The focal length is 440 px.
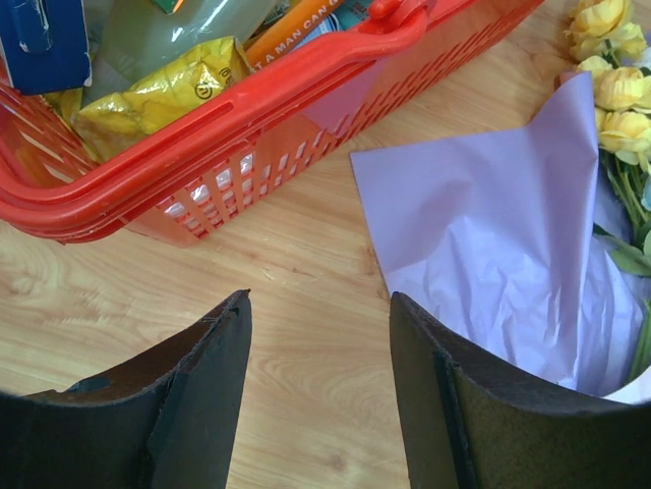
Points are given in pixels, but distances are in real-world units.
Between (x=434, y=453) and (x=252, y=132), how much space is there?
0.115 metres

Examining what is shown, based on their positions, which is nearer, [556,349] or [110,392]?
[110,392]

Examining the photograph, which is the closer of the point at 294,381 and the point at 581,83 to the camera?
the point at 294,381

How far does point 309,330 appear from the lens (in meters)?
0.365

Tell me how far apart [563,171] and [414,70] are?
196 millimetres

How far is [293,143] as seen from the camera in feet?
0.862

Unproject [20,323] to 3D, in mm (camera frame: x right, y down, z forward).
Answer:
(-233, 60, 330)

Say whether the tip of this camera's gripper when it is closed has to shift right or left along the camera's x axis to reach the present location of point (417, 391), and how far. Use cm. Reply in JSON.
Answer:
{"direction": "right", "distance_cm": 2.4}

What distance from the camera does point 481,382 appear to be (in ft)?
0.253

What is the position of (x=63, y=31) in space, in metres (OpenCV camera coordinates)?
(-0.113, -0.092, 0.188)

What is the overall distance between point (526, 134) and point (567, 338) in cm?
19.9

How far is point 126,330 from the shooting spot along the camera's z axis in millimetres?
342

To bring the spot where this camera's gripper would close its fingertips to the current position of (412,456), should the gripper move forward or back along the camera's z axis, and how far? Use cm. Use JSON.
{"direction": "back", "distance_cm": 3.9}

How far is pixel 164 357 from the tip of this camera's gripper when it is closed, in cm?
6.8

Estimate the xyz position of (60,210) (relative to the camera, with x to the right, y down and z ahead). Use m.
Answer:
(-0.075, -0.010, 0.123)

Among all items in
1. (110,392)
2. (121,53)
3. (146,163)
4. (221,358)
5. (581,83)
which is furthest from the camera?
(581,83)

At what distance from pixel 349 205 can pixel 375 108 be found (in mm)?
90

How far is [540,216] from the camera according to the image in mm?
419

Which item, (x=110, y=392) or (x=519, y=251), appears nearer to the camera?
(x=110, y=392)

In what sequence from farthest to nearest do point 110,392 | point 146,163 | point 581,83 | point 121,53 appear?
1. point 581,83
2. point 121,53
3. point 146,163
4. point 110,392

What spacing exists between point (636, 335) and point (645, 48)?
0.269 meters

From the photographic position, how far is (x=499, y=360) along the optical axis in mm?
91

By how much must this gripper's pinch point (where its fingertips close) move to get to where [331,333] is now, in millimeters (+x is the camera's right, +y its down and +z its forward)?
(7, 56, 218)

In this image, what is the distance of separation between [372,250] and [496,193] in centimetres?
13.4

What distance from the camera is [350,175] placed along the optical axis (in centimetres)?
39.9

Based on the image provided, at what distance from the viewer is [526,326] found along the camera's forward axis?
0.387 m

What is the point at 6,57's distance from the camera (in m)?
0.181
